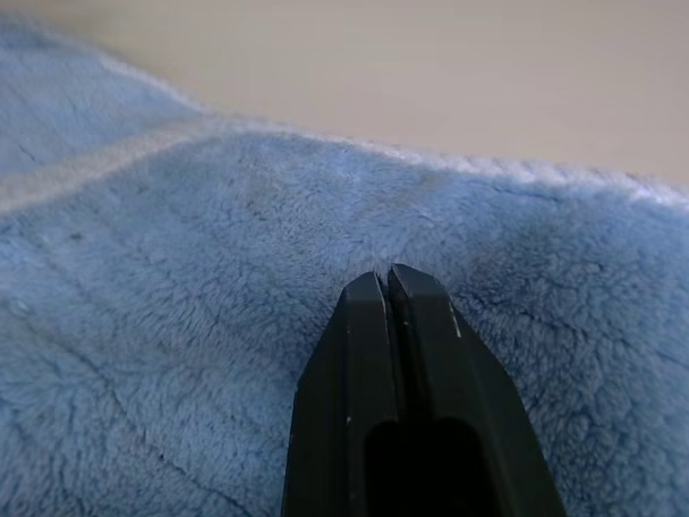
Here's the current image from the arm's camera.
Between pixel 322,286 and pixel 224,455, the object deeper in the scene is pixel 322,286.
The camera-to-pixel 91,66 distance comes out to 154 millimetres.
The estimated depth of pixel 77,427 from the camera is 74 millimetres.
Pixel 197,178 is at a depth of 109 millimetres.
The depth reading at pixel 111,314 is 88 millimetres.
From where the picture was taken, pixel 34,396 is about 76 millimetres away.
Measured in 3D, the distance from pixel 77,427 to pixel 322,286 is 52 millimetres.
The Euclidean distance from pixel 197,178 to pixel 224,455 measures 65 millimetres.
